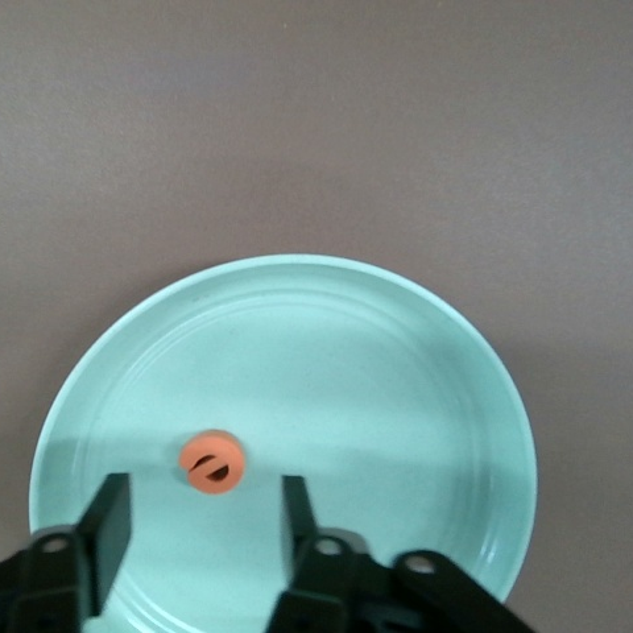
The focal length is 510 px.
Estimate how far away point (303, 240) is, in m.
0.209
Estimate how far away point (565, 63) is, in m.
0.205
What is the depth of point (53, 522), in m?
0.200
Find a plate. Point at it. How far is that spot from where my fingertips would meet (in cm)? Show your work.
Where the fingertips would meet: at (208, 504), depth ≈ 16.4 cm
Plate: at (351, 383), depth ≈ 21.2 cm
Forward = object depth − fingertip depth = 21.2 − 16.4 = 4.8 cm
Right of the fingertips ≈ 5.6 cm
Down from the fingertips ≈ -3.3 cm
Total distance = √(forward² + right² + down²) = √(4.8² + 5.6² + (-3.3)²) = 8.1 cm
